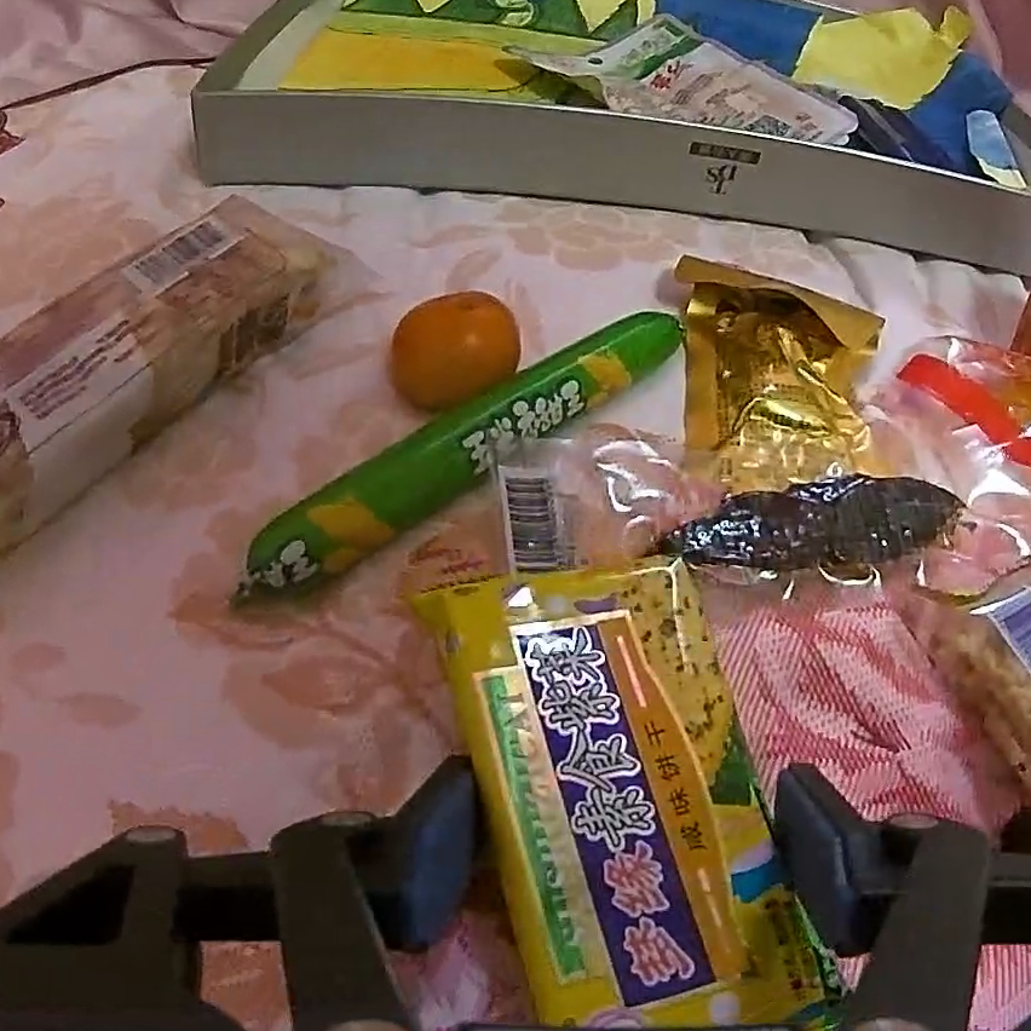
If the yellow cracker packet located at <626, 792> and the green sausage were both pushed leftward across the camera's view, which of the yellow cracker packet located at <626, 792> or the green sausage would be in the lead? -> the green sausage
After rotating the image 180 degrees, would the yellow cracker packet located at <626, 792> be shown lower than the dark fish packet located at <819, 518>? -> no
Suppose the camera faces due south. Is the dark fish packet located at <819, 518> on the east or west side of the yellow cracker packet located at <626, 792>? -> west
In normalised coordinates running from -1 at the right edge to +1 at the left edge, is the long biscuit box located at <104, 392>'s horizontal coordinate negative or positive? -> positive
If you flipped this picture across its horizontal axis, on which side of the green sausage would the gold packet located at <777, 375> be: right or left? -> right
